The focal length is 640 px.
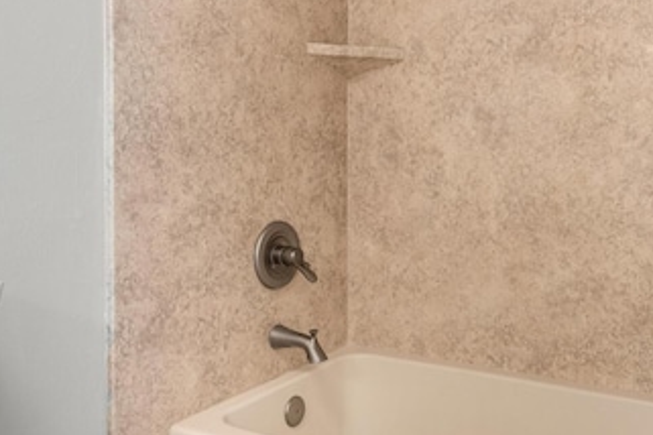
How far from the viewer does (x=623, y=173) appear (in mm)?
1619

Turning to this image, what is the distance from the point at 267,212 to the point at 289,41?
0.50 metres

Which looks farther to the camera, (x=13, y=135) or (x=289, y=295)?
(x=289, y=295)

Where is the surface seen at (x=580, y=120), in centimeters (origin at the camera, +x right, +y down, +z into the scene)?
(70, -27, 167)

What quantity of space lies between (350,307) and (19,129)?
48.5 inches

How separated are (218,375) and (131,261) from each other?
0.41 meters

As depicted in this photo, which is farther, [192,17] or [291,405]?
[291,405]

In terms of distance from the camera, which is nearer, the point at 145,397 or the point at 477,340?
the point at 145,397

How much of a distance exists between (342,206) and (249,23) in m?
0.69

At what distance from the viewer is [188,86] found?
60.3 inches

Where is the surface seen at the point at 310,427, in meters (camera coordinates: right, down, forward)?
(-0.04, 0.58, 1.88)

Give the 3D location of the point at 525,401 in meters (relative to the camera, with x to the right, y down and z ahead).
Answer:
(0.56, 0.51, 1.76)

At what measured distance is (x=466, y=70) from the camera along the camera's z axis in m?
1.86

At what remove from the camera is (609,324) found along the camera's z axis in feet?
5.51

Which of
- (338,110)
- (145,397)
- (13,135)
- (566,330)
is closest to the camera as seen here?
(13,135)

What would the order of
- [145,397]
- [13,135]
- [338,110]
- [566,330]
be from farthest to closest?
[338,110] > [566,330] > [145,397] > [13,135]

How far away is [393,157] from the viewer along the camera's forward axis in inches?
80.1

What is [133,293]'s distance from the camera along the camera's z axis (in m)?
1.44

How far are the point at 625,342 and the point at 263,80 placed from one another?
1.21 metres

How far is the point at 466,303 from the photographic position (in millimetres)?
1935

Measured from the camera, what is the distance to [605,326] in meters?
1.69

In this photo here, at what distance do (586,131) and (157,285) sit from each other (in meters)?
1.16

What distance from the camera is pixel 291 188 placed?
189 cm
